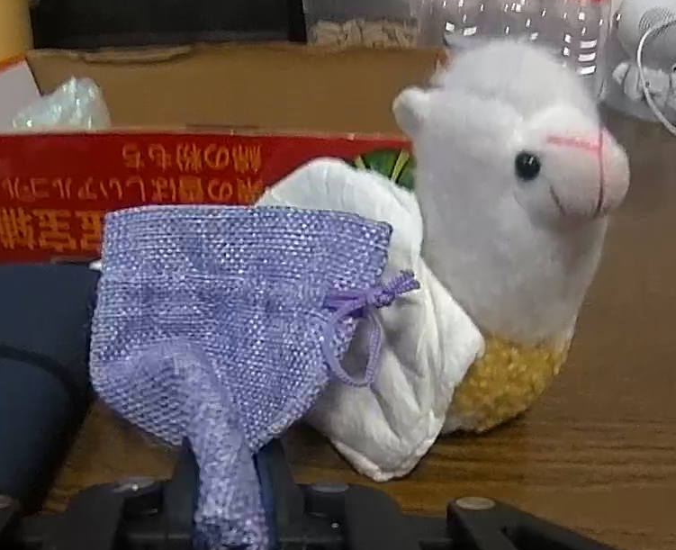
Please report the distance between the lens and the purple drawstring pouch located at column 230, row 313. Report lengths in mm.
Estimated at 162 mm.
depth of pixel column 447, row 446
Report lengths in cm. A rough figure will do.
That's 21 cm.
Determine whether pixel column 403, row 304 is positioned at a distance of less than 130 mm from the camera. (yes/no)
no
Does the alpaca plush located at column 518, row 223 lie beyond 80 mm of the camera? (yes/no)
yes
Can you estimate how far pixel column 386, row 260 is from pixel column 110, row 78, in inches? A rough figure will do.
Roughly 15 in.
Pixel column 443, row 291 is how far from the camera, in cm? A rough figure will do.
Around 18 cm.
